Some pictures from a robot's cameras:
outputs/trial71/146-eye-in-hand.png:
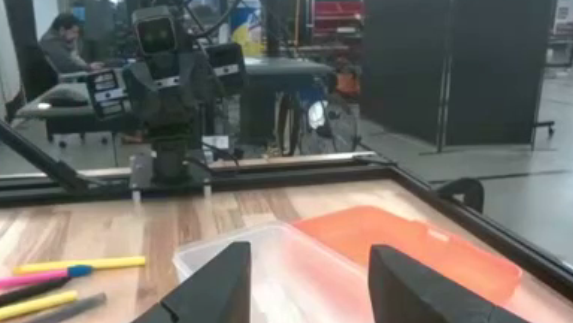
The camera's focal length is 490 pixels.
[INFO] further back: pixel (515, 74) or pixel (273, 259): Pixel (515, 74)
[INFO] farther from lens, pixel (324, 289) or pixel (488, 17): Pixel (488, 17)
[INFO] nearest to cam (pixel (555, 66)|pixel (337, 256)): Pixel (337, 256)
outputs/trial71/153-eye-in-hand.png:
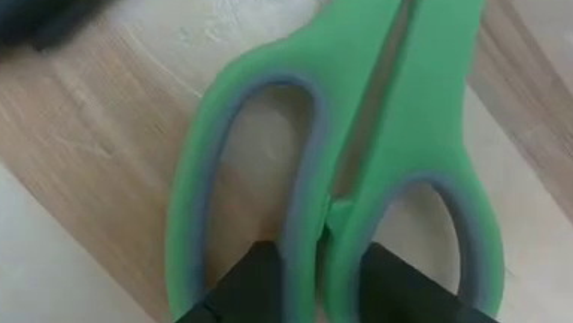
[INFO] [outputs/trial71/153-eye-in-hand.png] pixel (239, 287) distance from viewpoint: 0.08 m
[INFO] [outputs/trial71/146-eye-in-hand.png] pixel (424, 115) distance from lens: 4.39 m
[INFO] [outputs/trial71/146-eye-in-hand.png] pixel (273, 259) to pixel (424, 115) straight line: 4.09 m
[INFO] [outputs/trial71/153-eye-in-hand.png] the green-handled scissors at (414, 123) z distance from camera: 0.10 m
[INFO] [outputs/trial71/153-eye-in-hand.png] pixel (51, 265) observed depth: 0.09 m
